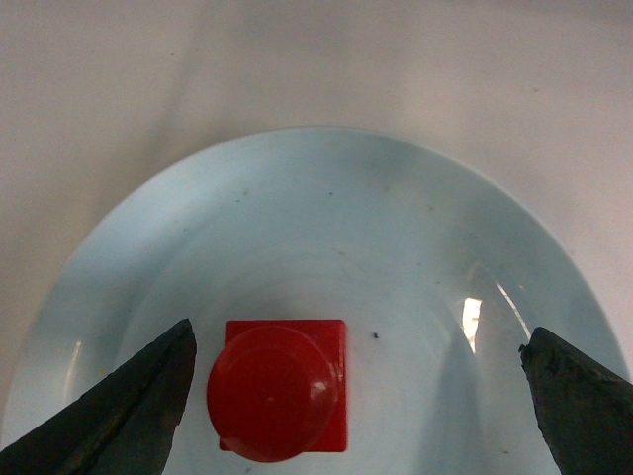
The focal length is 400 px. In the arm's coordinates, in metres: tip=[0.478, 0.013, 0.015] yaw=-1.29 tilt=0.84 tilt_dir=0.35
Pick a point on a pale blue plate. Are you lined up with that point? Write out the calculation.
Pale blue plate: at (396, 228)
Spot straight below the gripper: (356, 344)
Error right in the picture ≈ 0.015 m
Error up in the picture ≈ 0.040 m
Picture right, in the arm's axes = (cos(yaw), sin(yaw)) = (cos(-1.29), sin(-1.29)) = (0.277, -0.961)
Picture up, in the arm's axes = (-sin(yaw), cos(yaw)) = (0.961, 0.277)
Move = error right · picture right + error up · picture up = 0.015 · (0.277, -0.961) + 0.040 · (0.961, 0.277) = (0.043, -0.003) m
Target = tip + move = (0.478, 0.013) + (0.043, -0.003) = (0.521, 0.010) m
Length of the move = √(0.043² + (-0.003)²) = 0.043 m
Lined up (within 0.02 m)? 0.043 ≥ 0.02, so no
